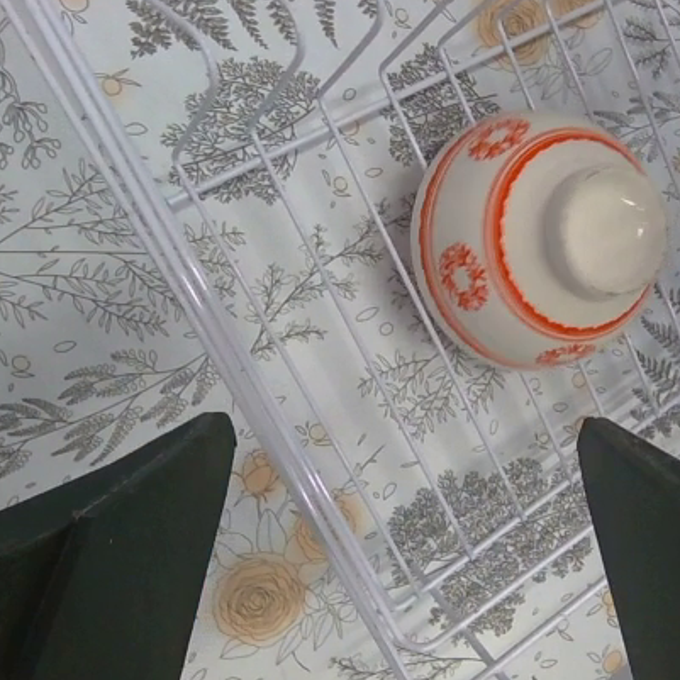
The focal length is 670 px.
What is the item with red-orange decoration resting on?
A white wire rack

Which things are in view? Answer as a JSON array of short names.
["bowl", "wire rack", "floral surface", "gripper fingers"]

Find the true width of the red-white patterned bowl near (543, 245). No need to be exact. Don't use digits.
Ten centimetres.

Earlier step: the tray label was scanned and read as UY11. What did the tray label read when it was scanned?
UY11

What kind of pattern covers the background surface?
Flowers and leafy plants

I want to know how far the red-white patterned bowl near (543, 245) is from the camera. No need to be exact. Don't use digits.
Twenty-four centimetres.

